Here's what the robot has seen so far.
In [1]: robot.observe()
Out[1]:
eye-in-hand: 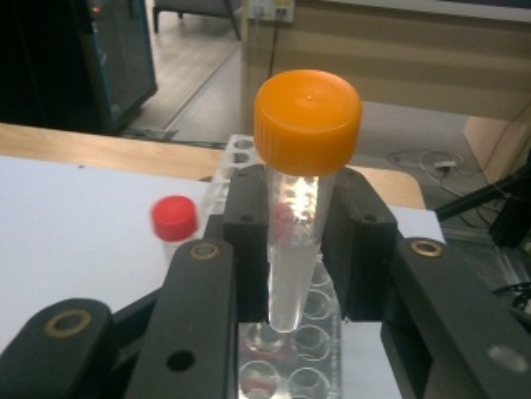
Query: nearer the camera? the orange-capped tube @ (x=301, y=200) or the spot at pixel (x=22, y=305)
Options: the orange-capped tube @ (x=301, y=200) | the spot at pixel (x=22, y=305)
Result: the orange-capped tube @ (x=301, y=200)
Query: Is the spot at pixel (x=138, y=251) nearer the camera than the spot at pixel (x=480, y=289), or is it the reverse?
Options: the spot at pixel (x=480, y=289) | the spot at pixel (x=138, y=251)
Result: the spot at pixel (x=480, y=289)
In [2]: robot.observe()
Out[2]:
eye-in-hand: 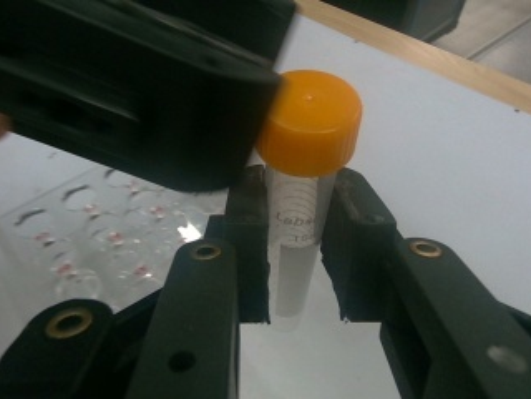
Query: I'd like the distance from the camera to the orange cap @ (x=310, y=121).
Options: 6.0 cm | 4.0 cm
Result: 6.0 cm
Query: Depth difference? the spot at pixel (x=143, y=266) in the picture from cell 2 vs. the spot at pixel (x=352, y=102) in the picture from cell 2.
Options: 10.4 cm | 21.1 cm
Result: 10.4 cm
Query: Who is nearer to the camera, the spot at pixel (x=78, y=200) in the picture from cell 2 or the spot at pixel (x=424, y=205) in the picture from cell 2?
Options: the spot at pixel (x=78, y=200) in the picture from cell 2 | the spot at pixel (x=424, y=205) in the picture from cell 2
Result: the spot at pixel (x=78, y=200) in the picture from cell 2
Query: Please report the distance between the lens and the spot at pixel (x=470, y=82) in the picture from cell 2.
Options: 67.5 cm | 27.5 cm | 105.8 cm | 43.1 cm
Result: 43.1 cm
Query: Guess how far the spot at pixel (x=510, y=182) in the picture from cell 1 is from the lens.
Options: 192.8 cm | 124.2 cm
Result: 124.2 cm
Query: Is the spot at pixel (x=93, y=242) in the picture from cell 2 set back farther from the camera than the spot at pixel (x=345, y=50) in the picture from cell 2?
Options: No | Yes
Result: No
